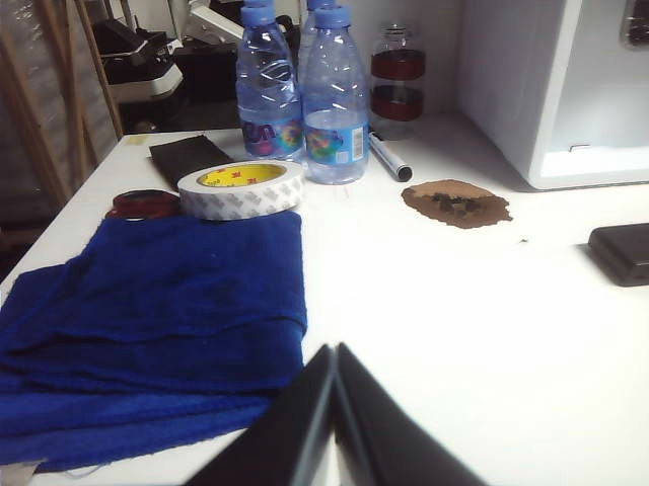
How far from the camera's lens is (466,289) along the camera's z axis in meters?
0.326

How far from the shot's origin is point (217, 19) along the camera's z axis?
3264 mm

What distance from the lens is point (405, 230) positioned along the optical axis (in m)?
0.385

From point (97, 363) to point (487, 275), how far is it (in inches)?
10.32

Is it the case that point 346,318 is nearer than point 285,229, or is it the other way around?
point 346,318

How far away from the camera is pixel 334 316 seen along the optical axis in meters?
0.312

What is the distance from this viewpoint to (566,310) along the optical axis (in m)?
0.308

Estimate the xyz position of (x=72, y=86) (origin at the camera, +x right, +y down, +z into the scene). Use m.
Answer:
(-0.984, -0.596, 1.745)

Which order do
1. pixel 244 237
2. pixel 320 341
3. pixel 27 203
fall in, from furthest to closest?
pixel 27 203
pixel 244 237
pixel 320 341

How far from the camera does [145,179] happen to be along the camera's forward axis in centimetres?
49.1

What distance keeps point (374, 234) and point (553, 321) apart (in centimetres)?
14.9

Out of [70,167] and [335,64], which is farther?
[70,167]

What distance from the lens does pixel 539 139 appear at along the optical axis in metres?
0.404

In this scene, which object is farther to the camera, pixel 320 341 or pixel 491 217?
pixel 491 217

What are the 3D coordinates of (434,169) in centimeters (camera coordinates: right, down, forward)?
(10.5, -7.8, 47.8)

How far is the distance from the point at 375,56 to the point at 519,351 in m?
0.384

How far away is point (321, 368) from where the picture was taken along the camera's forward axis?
3.50 inches

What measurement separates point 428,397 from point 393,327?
54 mm

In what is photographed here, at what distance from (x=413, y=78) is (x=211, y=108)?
8.403 ft

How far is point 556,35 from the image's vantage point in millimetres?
369

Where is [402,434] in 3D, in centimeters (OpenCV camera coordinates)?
(1.0, 2.7, 6.6)

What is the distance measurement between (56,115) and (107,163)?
4.603 ft

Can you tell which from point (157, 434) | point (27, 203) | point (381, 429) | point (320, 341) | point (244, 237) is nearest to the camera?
point (381, 429)
